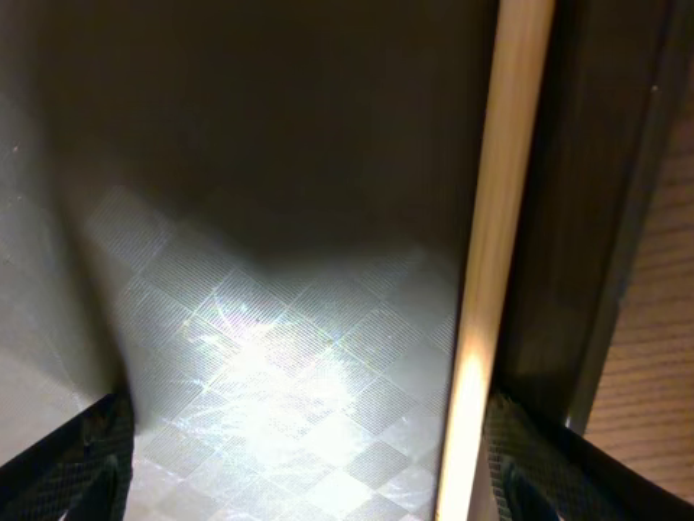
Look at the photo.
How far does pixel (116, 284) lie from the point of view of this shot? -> ~3.3 inches.
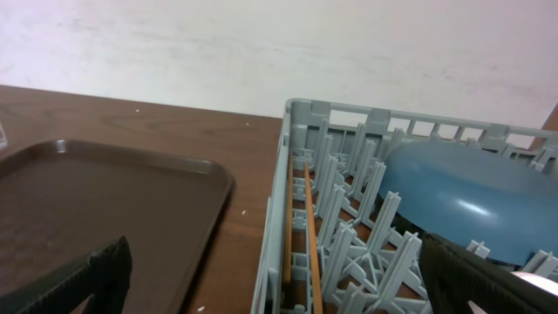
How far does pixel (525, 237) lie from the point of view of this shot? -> ~9.0 inches.
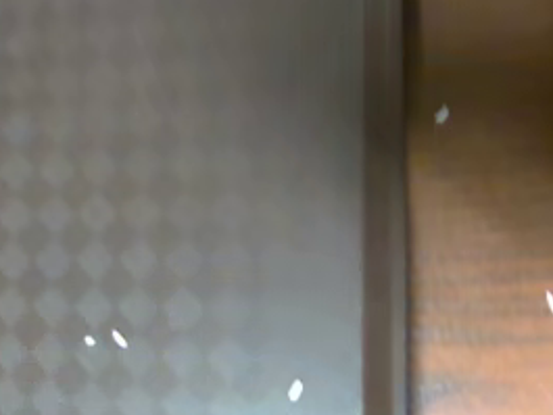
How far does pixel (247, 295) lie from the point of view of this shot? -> ~9.5 inches.
